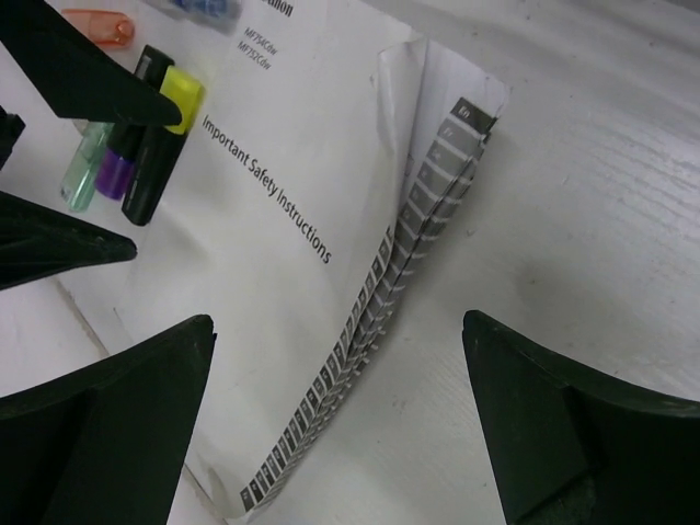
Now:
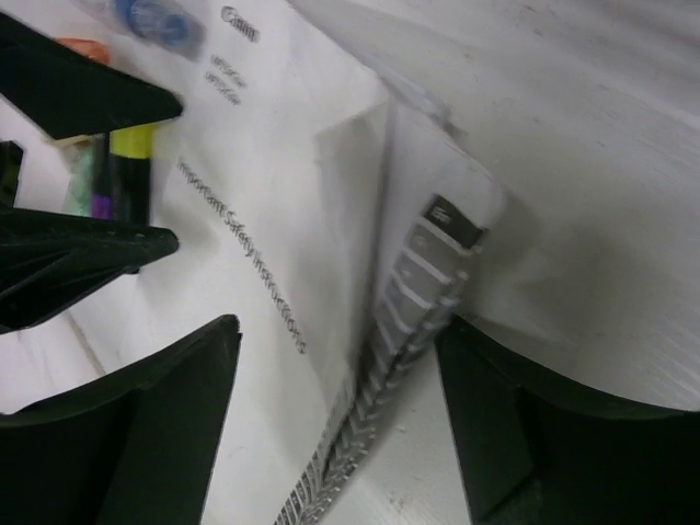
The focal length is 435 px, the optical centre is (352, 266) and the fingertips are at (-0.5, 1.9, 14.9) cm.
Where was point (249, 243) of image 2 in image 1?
[273, 184]
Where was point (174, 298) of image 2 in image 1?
[187, 246]
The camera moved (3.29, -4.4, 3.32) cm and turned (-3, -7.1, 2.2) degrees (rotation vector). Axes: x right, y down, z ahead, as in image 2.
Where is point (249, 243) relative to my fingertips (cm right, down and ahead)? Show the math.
Same point in image 1: (273, 184)
Lens distortion: small
Corrected for the turn = (273, 184) rotated by (3, 7.1, -2.2) degrees = (324, 164)
Parallax in y = 164 - 243 = -79 px
Pixels from centre = 164 - 266 = -102 px
Depth = (focal length * move down - pixels from centre * move ahead) / parallax = (435 * (-4.4) - (-102) * 3.32) / (-79) = (-1914 - (-338.64)) / (-79) = -1575.36 / (-79) = 19.9 cm
Right of the camera = (x - centre x) * depth / focal length = (249 - 352) * 19.9 / 435 = -4.7 cm
Down from the camera = (y - centre y) * depth / focal length = (243 - 266) * 19.9 / 435 = -1.1 cm
From the fingertips = (right, down, depth) - fingertips = (-4.7, -1.1, 19.9) - (-0.5, 1.9, 14.9) = (-4.2, -3.0, 5.0) cm
Between the fingers? no
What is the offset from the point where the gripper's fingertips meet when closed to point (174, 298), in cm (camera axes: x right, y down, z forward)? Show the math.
Same point in image 1: (187, 246)
Lens distortion: small
Corrected for the turn = (187, 246) rotated by (3, 7.1, -2.2) degrees = (245, 229)
Parallax in x = 245 - 174 = 71 px
Pixels from centre = 245 - 352 = -107 px
Depth = (focal length * move right - pixels from centre * move ahead) / parallax = (435 * 3.29 - (-107) * 3.32) / 71 = (1431.15 - (-355.24)) / 71 = 1786.39 / 71 = 25.2 cm
Right of the camera = (x - centre x) * depth / focal length = (174 - 352) * 25.2 / 435 = -10.3 cm
Down from the camera = (y - centre y) * depth / focal length = (298 - 266) * 25.2 / 435 = 1.9 cm
From the fingertips = (right, down, depth) - fingertips = (-10.3, 1.9, 25.2) - (-0.5, 1.9, 14.9) = (-9.8, 0.0, 10.3) cm
Between the fingers? no
